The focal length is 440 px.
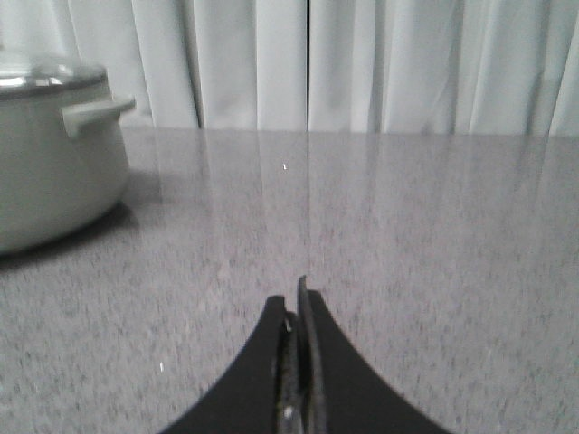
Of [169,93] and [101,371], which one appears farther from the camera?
[169,93]

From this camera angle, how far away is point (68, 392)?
0.245 m

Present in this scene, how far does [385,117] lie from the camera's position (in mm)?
750

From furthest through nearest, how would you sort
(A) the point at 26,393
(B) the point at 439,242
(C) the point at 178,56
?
(C) the point at 178,56, (B) the point at 439,242, (A) the point at 26,393

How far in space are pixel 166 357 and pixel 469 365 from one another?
177 mm

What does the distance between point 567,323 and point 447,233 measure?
134mm

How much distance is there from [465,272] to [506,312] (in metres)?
0.051

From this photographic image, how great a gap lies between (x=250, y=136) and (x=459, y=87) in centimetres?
34.6

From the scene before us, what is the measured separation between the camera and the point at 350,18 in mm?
695

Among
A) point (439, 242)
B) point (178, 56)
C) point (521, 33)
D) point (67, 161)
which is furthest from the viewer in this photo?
point (178, 56)

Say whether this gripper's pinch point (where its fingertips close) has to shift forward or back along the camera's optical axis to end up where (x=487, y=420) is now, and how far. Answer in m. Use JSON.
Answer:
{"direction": "forward", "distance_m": 0.106}

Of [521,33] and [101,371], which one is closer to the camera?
[101,371]

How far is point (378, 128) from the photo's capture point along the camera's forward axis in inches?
30.10

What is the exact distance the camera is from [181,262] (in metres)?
0.369

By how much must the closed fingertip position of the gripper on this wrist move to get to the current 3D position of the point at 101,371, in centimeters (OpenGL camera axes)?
(-10.9, -6.3, -14.2)

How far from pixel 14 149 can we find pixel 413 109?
586 mm

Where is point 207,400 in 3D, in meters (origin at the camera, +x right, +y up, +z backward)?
(-0.012, -0.030, -0.070)

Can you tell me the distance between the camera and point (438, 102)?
726mm

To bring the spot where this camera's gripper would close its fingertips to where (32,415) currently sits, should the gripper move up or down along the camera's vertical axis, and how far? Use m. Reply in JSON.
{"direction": "down", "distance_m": 0.076}

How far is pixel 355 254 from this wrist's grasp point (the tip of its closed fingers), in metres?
0.266

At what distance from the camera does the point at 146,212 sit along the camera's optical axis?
467 millimetres

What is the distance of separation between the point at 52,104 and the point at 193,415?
0.351 meters

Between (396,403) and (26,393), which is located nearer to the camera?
(396,403)

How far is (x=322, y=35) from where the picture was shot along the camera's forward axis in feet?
2.323

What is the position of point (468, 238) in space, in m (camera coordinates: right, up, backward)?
(0.162, -0.028, -0.401)

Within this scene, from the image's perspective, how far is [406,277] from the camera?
0.343 metres

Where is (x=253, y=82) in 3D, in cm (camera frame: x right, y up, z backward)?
(-5.7, 21.4, -77.2)
